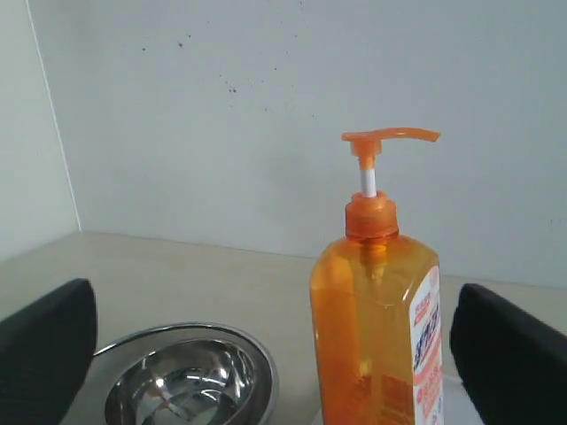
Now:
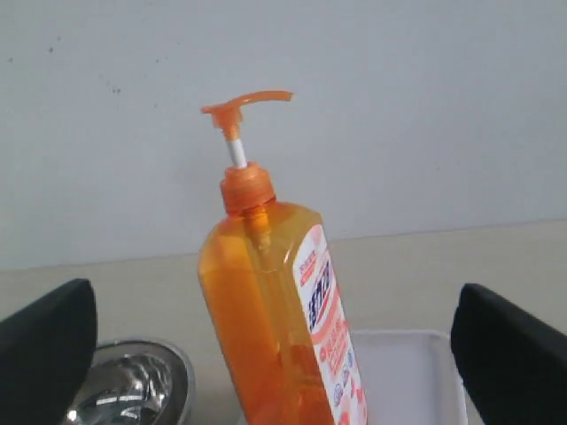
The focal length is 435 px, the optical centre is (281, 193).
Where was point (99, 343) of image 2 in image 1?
[192, 324]
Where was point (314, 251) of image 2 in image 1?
[429, 293]
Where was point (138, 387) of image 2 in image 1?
[222, 373]
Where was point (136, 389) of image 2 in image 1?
[220, 374]
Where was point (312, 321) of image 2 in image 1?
[416, 362]
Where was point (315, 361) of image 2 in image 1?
[412, 402]
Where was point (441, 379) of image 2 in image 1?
out of view
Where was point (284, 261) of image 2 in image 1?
[403, 299]
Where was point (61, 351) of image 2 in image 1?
on the gripper
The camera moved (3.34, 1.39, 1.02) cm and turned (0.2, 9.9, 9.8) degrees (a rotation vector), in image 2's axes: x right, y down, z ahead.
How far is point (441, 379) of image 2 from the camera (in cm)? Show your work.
Match in image 1: out of view, so can't triangulate
Depth by eye ≈ 39.4 cm
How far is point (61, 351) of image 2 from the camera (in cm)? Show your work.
Match in image 1: it moves with the camera, so can't triangulate
Depth by eye ≈ 10.1 cm
